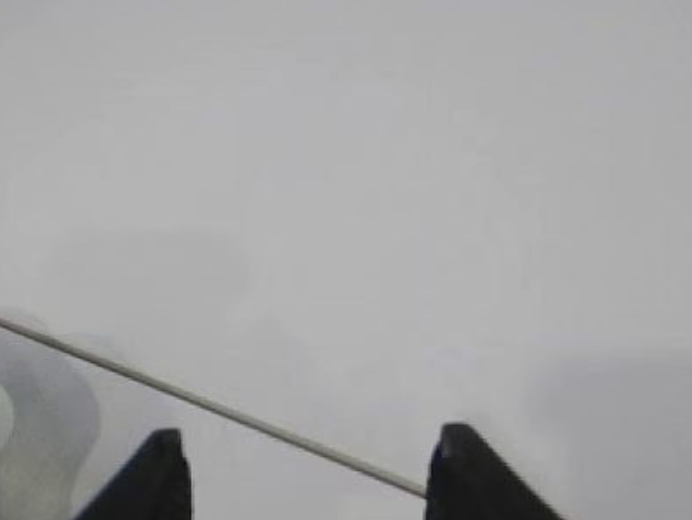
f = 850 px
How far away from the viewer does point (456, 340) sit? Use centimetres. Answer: 34.2 centimetres
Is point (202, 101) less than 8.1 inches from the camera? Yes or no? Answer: no
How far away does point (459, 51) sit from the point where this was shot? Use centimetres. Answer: 47.6 centimetres
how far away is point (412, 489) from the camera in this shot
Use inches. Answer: 11.9 inches
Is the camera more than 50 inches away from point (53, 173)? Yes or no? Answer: no
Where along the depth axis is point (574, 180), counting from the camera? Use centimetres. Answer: 38.8 centimetres
